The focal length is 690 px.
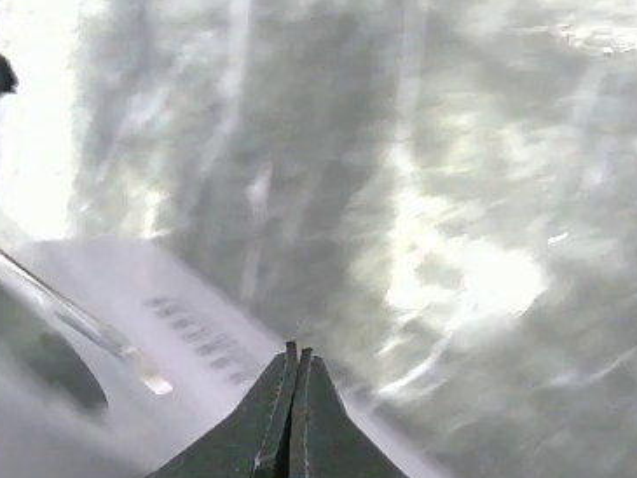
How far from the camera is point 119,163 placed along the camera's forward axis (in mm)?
425

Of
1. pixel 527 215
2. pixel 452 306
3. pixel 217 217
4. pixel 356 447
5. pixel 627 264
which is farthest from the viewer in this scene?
pixel 217 217

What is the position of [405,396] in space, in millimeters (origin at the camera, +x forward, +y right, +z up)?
(231, 30, -54)

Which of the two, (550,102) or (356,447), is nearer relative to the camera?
(356,447)

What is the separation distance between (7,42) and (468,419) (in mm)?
574

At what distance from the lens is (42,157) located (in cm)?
56.2

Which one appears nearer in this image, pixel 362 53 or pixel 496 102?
pixel 496 102

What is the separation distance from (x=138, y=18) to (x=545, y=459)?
0.317 m

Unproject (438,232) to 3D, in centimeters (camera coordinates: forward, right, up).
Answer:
(21.5, 3.8, 0.2)

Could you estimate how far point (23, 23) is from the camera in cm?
58.0

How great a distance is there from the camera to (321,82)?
25.8 cm

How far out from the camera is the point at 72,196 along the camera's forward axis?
1.656 ft

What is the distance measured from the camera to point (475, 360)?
205 mm

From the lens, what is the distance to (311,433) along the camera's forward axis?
9.6 centimetres

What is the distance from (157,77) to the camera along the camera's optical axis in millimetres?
373

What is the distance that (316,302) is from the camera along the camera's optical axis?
26.9cm

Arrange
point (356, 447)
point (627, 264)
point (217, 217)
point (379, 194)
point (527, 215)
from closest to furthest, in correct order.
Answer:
point (356, 447) < point (627, 264) < point (527, 215) < point (379, 194) < point (217, 217)

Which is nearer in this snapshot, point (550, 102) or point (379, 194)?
point (550, 102)

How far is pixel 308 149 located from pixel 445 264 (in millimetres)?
82

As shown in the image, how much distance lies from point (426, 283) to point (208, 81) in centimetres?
16.4

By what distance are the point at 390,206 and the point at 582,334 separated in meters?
0.080

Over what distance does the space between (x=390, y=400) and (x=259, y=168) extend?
0.117m

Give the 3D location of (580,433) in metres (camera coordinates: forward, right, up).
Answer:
(0.177, 0.069, -0.051)
